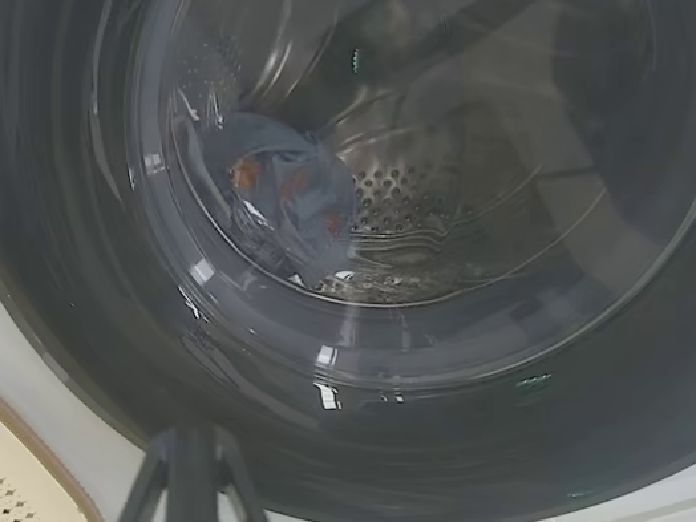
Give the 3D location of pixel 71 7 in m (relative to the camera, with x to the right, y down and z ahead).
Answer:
(-0.124, -0.115, 0.282)

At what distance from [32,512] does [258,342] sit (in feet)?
0.71

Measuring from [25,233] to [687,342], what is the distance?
1.109ft

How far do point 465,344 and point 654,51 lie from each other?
0.17 m

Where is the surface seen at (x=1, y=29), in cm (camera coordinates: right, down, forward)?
(-15.5, -10.6, 27.6)

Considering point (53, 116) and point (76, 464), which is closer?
point (53, 116)

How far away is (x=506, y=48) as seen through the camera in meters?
0.36

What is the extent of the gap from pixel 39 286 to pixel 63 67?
0.11 metres

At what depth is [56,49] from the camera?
0.945 feet

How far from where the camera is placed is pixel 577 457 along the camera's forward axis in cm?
37.5

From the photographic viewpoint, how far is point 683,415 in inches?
14.08

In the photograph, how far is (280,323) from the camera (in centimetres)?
41.4

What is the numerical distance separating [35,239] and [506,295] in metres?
0.27

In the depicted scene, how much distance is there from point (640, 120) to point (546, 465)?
186 millimetres

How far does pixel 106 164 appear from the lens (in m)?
0.33

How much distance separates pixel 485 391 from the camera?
381 millimetres

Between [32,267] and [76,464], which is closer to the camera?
[32,267]

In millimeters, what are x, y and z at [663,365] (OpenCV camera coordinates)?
(156, 54, 356)

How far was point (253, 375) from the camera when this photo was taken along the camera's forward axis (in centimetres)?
37.8

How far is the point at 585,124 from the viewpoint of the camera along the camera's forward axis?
1.200ft
